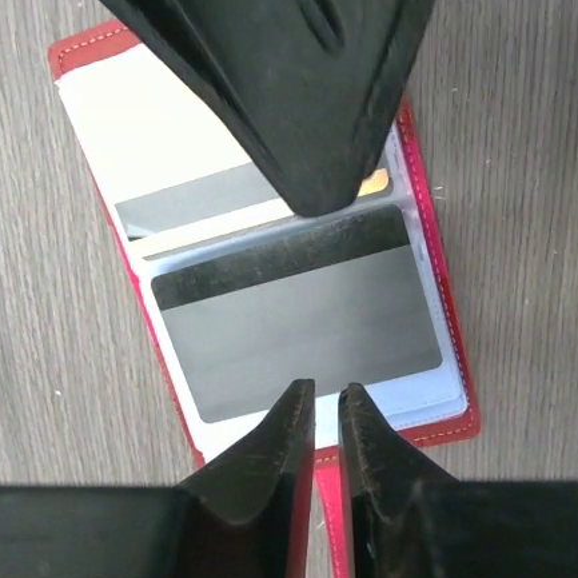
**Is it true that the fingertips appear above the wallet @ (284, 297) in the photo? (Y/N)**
N.

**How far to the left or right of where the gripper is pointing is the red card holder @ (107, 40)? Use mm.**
65 mm left.

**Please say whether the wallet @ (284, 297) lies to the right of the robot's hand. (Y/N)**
N.

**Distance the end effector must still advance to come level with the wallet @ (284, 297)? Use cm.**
4 cm.

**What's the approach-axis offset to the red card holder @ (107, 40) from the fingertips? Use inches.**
4 in.

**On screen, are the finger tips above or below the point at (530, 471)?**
Above.

